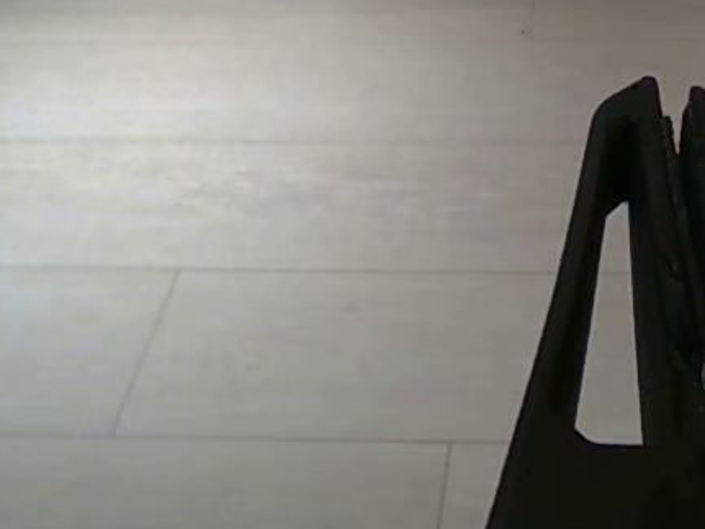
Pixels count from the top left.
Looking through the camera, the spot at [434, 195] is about 44.5in away.
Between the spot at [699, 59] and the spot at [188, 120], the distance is 23.9in.
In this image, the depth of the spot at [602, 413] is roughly 34.1in.
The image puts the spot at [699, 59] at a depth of 47.6in.
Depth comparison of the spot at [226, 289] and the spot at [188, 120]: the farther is the spot at [188, 120].
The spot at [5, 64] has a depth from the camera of 56.2in.
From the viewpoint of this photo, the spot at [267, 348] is 40.5in away.
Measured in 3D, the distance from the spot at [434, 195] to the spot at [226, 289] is 9.0in.
